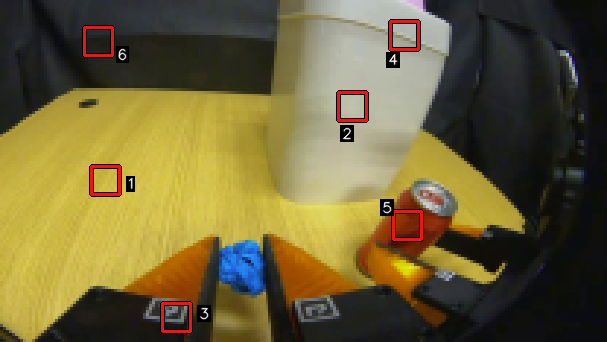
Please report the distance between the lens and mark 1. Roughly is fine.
9 inches

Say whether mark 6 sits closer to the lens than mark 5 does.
No

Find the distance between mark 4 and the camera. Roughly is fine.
7 inches

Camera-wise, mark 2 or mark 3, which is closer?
Mark 3

